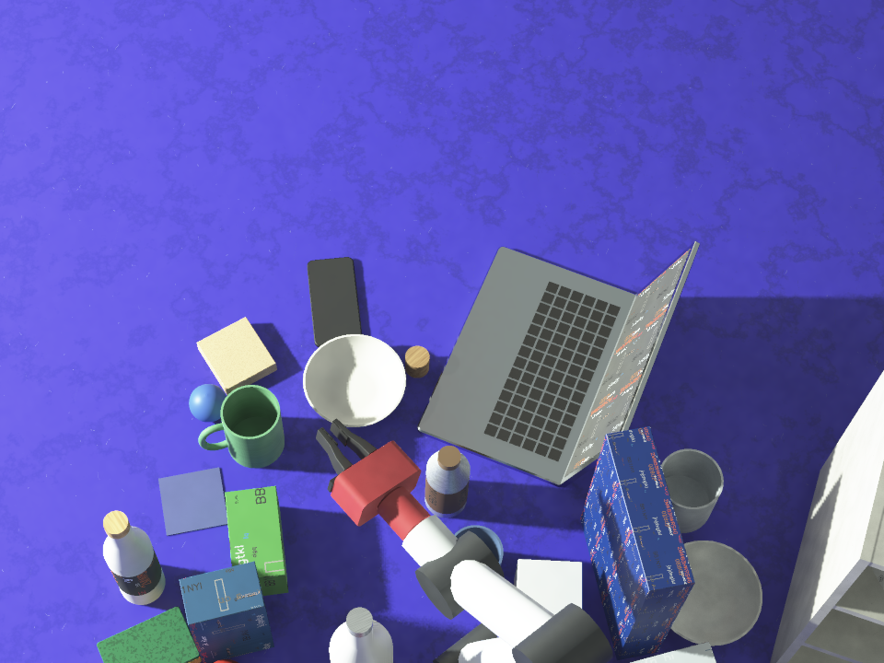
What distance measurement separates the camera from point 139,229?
2.340 m

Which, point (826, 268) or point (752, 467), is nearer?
point (752, 467)

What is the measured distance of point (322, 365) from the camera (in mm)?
2227

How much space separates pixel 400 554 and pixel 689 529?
394 mm

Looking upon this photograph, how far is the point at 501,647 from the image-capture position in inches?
67.99

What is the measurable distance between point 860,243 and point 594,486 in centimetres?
64.9

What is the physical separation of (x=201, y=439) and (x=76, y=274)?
365mm

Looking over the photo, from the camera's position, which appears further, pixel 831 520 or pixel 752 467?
pixel 752 467

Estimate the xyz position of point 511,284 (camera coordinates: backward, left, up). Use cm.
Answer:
(-230.2, -10.2, 6.9)

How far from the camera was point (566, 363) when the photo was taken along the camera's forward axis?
7.362 ft

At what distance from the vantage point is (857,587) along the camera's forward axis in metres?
1.791

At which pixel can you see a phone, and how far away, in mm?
[333,298], 2287 mm

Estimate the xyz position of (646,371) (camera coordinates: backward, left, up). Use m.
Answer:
(-2.031, -0.265, -0.052)

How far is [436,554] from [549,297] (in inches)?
24.35

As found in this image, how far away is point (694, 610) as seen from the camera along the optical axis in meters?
2.091

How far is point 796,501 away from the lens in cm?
217.1

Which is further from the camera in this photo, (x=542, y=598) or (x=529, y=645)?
(x=542, y=598)

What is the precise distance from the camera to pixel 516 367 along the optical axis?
2240mm
